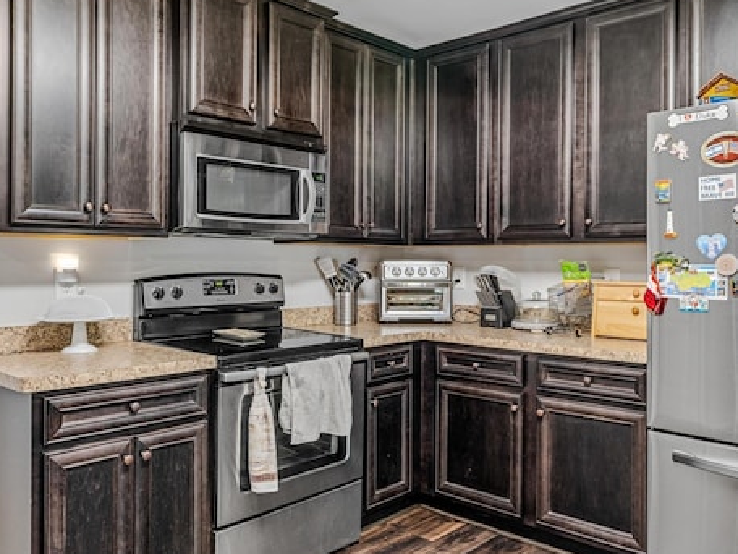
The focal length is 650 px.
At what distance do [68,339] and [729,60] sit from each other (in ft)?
9.35

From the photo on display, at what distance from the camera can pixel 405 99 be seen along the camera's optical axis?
3632 mm

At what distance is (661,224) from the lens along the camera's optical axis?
2.25 metres

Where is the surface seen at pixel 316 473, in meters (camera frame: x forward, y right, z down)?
(2.69, -0.22, 0.81)

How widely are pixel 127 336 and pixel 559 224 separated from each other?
2.03 m

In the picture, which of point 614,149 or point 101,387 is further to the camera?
point 614,149

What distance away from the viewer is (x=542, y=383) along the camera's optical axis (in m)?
2.80

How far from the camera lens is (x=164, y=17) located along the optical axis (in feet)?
8.27

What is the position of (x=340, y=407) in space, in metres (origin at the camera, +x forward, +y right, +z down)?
(2.70, -0.12, 0.54)

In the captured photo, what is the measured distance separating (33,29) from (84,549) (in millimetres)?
1720

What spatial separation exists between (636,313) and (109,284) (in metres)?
2.27

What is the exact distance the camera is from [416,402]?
3.22 meters

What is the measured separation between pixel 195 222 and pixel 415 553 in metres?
1.70

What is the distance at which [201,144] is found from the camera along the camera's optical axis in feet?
8.46

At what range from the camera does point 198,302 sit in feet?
9.65

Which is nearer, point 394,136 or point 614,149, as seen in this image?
point 614,149

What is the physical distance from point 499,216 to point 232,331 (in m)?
1.46

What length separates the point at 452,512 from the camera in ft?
10.6

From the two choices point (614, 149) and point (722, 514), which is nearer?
point (722, 514)

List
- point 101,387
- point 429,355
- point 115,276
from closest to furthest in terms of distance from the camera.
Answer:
point 101,387, point 115,276, point 429,355

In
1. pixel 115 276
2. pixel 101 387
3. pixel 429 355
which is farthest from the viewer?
pixel 429 355

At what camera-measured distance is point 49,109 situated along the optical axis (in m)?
2.23

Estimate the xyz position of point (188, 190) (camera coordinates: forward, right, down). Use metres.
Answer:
(2.54, -0.71, -0.34)
